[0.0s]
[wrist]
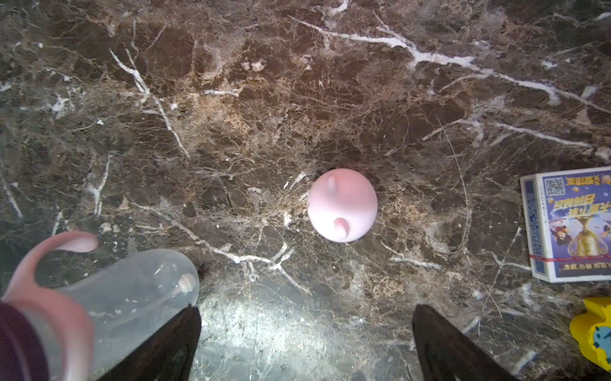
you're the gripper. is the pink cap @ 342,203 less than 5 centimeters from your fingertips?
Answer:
no
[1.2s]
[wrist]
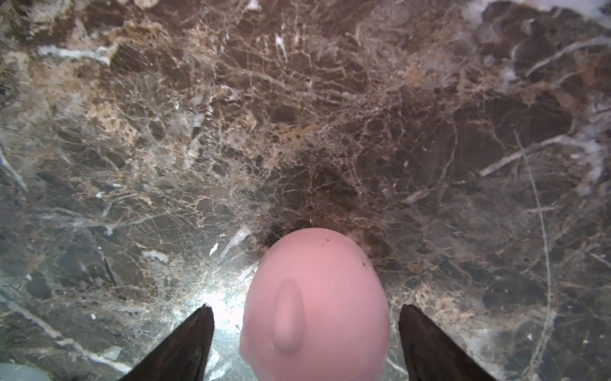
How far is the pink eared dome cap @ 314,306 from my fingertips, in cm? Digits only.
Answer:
2.8
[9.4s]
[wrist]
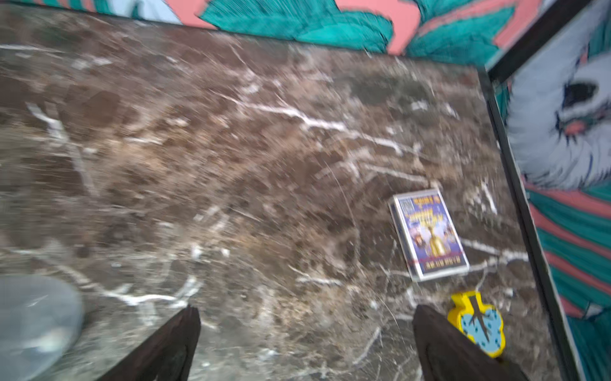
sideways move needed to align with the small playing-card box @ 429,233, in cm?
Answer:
right: 14.1
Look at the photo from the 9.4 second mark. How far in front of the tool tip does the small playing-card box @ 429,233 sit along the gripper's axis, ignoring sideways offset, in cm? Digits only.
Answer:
13.5
